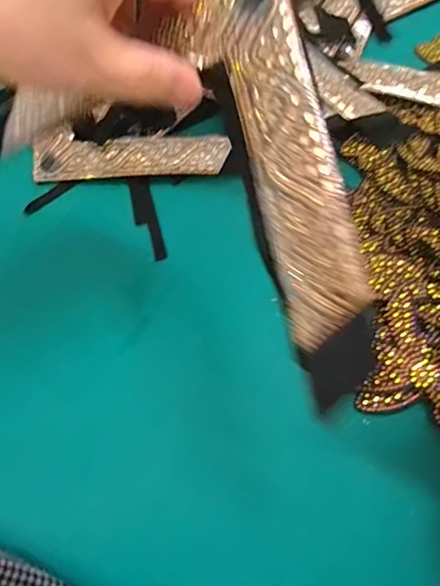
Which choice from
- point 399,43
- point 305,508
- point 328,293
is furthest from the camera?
point 399,43

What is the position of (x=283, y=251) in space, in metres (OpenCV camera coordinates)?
(0.025, -0.016, 0.194)

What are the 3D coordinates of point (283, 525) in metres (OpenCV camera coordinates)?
(0.045, 0.166, 0.346)

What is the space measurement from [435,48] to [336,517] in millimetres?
382

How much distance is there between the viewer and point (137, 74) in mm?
187

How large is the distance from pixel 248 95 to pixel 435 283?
189mm

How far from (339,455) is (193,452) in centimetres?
12.2

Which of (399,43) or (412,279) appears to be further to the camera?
(399,43)

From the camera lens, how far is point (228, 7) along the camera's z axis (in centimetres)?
20.0

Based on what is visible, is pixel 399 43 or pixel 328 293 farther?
pixel 399 43

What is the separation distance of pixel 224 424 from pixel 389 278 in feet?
0.547

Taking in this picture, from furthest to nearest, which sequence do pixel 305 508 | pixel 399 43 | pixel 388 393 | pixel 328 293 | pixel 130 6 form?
pixel 399 43 > pixel 305 508 > pixel 388 393 > pixel 130 6 > pixel 328 293

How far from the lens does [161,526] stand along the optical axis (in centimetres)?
38.5

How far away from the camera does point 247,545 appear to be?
360 mm

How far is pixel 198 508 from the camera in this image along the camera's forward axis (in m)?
0.382

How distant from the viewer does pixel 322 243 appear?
187 mm

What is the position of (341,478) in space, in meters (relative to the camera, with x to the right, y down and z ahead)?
(0.079, 0.121, 0.318)

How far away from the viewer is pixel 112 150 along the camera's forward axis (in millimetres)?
359

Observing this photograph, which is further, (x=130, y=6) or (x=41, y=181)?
(x=41, y=181)

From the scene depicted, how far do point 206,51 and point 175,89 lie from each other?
21 millimetres

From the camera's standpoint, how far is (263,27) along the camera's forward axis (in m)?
0.196

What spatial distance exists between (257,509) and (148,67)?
1.008 feet

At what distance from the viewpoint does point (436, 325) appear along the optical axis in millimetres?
308
